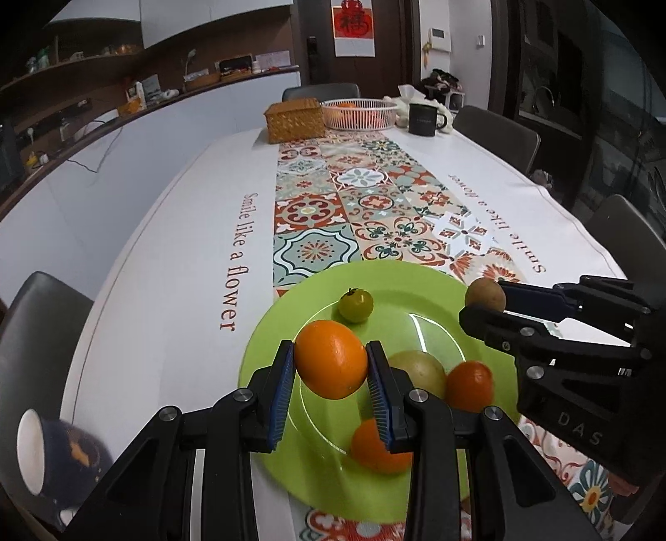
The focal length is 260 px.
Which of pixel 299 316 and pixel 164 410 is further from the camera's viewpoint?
pixel 299 316

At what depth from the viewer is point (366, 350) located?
113 millimetres

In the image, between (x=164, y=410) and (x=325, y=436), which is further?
(x=325, y=436)

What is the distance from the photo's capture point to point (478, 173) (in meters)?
0.443

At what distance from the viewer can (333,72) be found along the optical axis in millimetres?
1545

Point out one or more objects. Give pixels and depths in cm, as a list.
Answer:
- orange [331,359]: 9.6 cm
- green plate [433,286]: 22.2 cm
- pale yellow-green fruit [420,369]: 14.1 cm
- small green tomato [354,305]: 20.2 cm

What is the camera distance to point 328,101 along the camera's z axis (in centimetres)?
72.5

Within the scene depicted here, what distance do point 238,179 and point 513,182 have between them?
0.591 m

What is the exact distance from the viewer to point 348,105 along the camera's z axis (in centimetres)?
70.0

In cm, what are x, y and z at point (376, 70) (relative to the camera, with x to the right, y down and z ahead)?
(38.7, -176.6, 155.4)

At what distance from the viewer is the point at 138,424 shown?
157 mm

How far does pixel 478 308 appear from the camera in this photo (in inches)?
4.61

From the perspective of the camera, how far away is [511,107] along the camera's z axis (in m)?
1.108

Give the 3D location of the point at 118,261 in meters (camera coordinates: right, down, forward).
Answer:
(-0.360, -0.036, 0.323)

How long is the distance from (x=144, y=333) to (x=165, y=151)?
145.6 centimetres

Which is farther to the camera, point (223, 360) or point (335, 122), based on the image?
point (335, 122)

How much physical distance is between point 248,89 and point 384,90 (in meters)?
1.164

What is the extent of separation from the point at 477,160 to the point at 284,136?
1.661 feet
